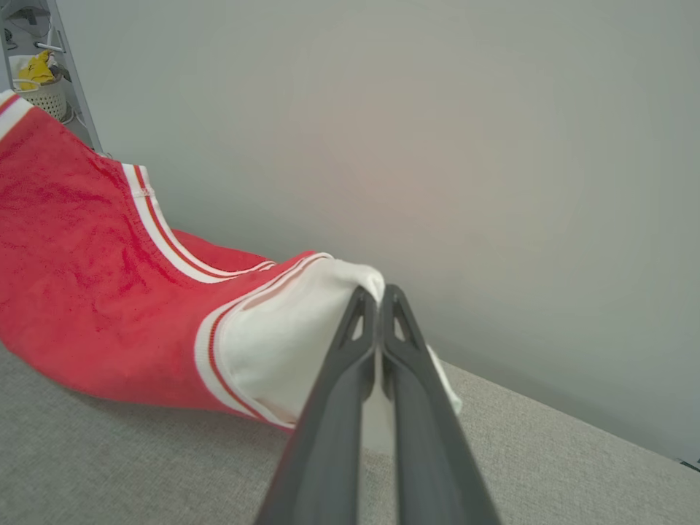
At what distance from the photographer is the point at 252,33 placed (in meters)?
0.42

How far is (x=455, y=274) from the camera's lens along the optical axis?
462 millimetres

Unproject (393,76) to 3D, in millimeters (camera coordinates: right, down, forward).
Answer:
(44, -193, 367)

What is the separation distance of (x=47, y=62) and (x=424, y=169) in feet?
4.95

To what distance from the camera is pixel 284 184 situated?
524 millimetres

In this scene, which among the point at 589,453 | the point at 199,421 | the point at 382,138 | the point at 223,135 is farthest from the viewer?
the point at 223,135

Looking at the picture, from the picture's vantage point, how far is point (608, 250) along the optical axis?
0.36m

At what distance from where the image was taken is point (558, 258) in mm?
387

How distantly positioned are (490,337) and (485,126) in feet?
0.94

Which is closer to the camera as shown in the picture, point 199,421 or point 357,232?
point 199,421

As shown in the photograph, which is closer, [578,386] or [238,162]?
[578,386]

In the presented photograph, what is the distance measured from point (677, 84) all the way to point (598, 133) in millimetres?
63

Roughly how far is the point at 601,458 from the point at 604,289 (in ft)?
0.60

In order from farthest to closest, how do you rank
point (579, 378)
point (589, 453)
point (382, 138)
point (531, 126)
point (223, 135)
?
point (223, 135) → point (579, 378) → point (382, 138) → point (531, 126) → point (589, 453)

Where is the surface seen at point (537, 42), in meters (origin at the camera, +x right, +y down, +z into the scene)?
(0.159, -0.187, 0.293)

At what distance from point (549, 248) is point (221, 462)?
367 mm

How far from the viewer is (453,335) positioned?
52.2 centimetres

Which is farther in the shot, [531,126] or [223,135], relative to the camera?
[223,135]

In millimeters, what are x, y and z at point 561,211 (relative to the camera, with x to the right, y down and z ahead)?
(217, -53, 359)

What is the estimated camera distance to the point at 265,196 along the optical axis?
55.5cm

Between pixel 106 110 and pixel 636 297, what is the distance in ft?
2.80

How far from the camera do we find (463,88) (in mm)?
341

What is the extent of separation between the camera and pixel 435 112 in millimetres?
366
